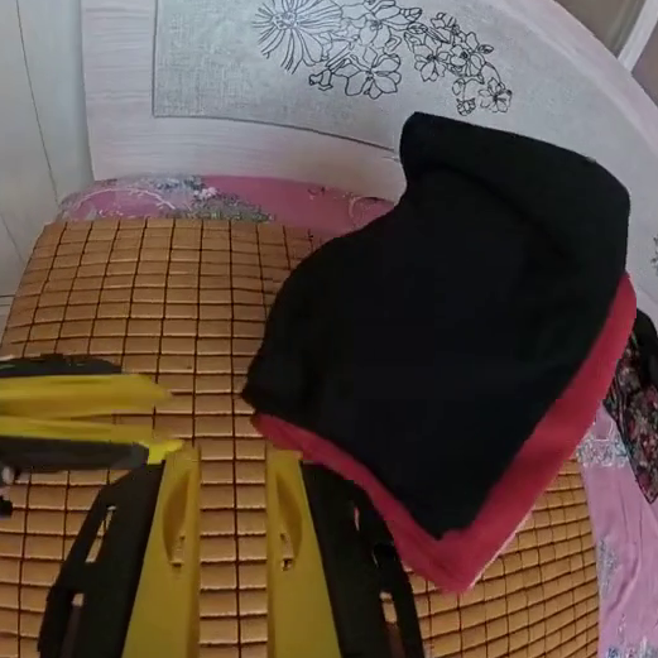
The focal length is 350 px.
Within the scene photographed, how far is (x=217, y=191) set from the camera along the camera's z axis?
515mm

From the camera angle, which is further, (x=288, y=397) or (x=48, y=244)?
(x=48, y=244)

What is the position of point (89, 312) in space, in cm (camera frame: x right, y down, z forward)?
(-24.5, -3.3, 32.3)

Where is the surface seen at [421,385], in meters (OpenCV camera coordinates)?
(0.064, 0.036, 0.244)

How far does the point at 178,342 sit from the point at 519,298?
0.975 ft

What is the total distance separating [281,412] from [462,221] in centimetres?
19.1

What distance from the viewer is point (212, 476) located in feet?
0.88

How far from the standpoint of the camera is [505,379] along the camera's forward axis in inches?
9.36

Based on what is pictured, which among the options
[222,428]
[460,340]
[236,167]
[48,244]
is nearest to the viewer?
[460,340]

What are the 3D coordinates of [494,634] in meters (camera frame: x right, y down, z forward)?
(0.204, 0.293, 0.269)

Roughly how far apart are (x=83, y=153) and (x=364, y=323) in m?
0.69

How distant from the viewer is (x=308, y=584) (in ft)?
0.20

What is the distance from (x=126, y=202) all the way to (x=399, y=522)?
20.16 inches

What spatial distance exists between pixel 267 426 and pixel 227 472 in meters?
0.07

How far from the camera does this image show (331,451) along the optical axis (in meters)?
0.24

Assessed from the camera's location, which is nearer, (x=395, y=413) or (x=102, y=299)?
(x=395, y=413)

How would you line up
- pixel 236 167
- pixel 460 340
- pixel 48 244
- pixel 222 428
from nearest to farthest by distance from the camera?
pixel 460 340 < pixel 222 428 < pixel 48 244 < pixel 236 167

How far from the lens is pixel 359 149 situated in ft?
1.80

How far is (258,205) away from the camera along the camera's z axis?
51.6 centimetres

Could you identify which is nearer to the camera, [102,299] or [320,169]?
[102,299]

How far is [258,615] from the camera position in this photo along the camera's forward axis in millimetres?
211

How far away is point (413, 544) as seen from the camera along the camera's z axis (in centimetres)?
24.2

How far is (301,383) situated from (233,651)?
8.61 inches
